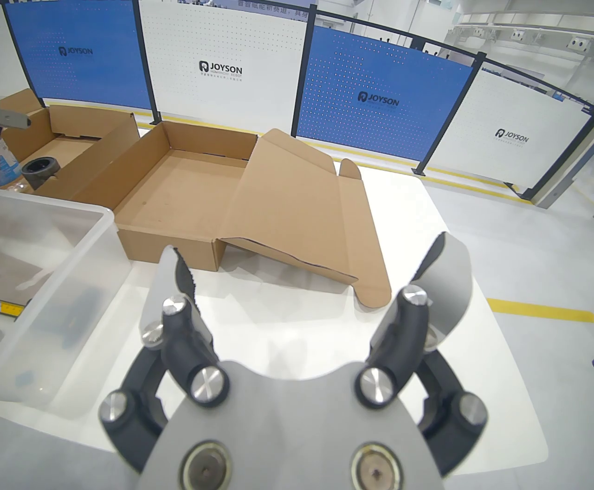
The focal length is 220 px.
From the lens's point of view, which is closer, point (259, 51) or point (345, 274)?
point (345, 274)

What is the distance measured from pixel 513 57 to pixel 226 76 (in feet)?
9.57

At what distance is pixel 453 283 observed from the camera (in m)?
0.08

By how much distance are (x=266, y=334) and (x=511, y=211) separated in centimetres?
291.9

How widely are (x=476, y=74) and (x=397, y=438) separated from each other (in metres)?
2.69

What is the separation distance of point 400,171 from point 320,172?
7.122ft

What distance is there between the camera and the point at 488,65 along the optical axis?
1.78m

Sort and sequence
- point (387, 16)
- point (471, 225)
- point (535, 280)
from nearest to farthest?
point (535, 280) < point (471, 225) < point (387, 16)

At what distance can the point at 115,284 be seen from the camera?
266 mm

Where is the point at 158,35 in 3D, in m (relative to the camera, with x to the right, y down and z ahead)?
(-1.214, -1.759, 1.813)

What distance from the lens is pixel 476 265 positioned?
152.9 cm

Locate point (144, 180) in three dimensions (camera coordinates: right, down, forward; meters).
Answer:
(-0.296, -0.106, 0.422)

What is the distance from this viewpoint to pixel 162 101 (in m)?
2.22

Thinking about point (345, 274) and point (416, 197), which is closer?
point (345, 274)

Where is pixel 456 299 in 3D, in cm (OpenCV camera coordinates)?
(6.0, 2.4, 8.1)

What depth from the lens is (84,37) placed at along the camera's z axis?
5.920 ft

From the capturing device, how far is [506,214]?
2.09m

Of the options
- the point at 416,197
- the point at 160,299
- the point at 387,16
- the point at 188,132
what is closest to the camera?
the point at 160,299

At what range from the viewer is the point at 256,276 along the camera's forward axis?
1.047ft

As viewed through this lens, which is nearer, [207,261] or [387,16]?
[207,261]

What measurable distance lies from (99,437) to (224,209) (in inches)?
12.84

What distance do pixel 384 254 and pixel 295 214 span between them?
0.559 feet

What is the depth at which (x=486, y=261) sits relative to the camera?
1.57m
